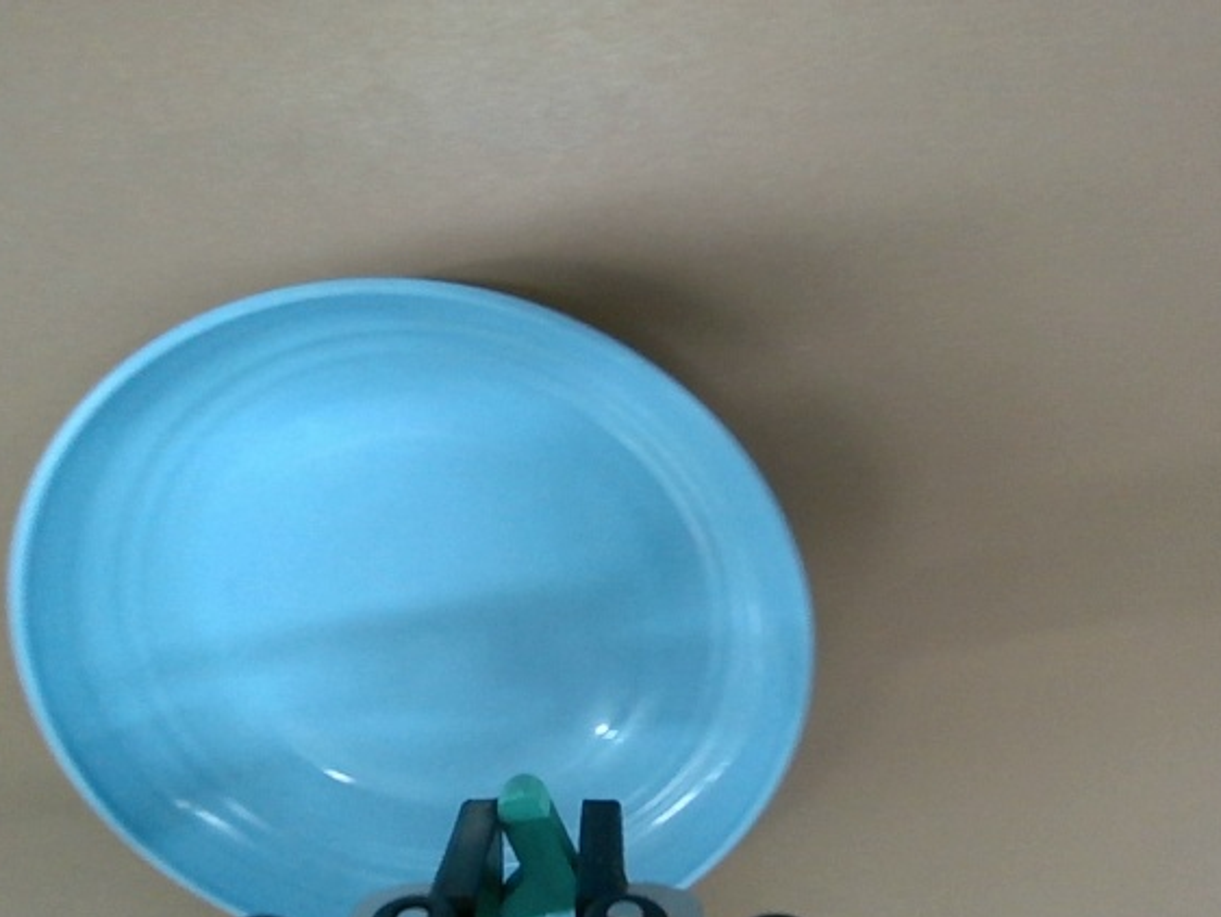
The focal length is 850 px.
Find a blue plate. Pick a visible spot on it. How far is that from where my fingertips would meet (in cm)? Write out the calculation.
Where the fingertips would meet: at (538, 849), depth: about 16.4 cm
Blue plate: at (379, 548), depth: about 21.7 cm
Ahead = object depth - fingertip depth = 21.7 - 16.4 = 5.3 cm
Right of the fingertips: about -4.4 cm
Down from the fingertips: about -5.8 cm
Distance = sqrt(ahead^2 + right^2 + down^2) = sqrt(5.3^2 + (-4.4)^2 + (-5.8)^2) = 9.0 cm
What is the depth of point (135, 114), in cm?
18.1
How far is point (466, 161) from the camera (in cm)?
18.6
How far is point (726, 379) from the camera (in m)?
0.207
